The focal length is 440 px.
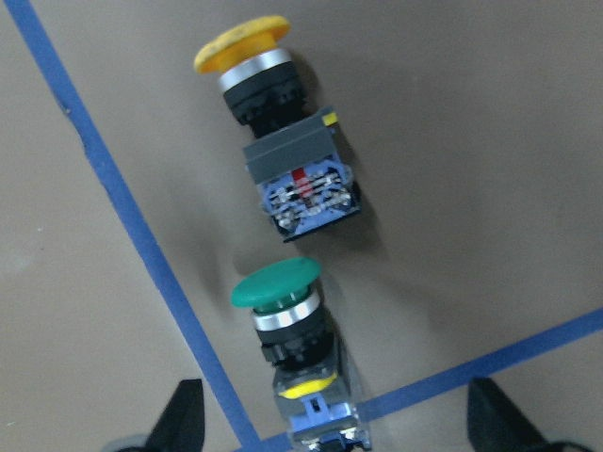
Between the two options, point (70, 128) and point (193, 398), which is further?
point (70, 128)

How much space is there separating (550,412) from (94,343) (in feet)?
0.714

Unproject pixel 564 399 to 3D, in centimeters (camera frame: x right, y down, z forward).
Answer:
(12.1, 8.1, 20.2)

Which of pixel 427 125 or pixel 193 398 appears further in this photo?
pixel 427 125

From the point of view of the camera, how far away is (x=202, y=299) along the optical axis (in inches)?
7.89

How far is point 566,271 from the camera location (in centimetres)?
19.2

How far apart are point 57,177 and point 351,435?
166 mm

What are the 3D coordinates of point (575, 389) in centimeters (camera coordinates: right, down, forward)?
(12.5, 7.6, 20.1)

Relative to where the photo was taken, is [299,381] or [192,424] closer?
[192,424]

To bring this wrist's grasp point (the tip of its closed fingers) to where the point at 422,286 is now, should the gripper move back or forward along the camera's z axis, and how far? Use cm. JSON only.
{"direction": "forward", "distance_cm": 3.5}

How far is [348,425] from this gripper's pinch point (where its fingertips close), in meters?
0.021

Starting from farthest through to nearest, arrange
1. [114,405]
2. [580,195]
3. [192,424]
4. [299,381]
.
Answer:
1. [114,405]
2. [580,195]
3. [299,381]
4. [192,424]

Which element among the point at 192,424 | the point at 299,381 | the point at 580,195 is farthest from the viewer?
the point at 580,195

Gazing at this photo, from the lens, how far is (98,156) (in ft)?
0.625

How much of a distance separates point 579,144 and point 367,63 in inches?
3.75

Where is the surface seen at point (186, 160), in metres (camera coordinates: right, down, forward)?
(-0.052, -0.028, 0.189)

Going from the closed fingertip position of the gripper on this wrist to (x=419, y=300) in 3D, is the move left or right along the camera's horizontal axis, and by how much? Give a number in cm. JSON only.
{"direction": "right", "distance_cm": 4.0}

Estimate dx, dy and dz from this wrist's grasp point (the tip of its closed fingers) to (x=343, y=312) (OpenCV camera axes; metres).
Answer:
(0.005, -0.019, 0.038)

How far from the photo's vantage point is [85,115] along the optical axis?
187 millimetres

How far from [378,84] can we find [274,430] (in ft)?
0.546

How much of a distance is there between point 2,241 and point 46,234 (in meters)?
0.022

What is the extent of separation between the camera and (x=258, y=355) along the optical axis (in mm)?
204

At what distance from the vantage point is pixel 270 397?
8.16 inches

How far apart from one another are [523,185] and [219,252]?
0.445 ft

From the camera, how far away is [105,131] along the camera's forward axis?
0.188 meters

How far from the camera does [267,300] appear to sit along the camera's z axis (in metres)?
0.161

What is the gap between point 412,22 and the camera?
0.578 ft
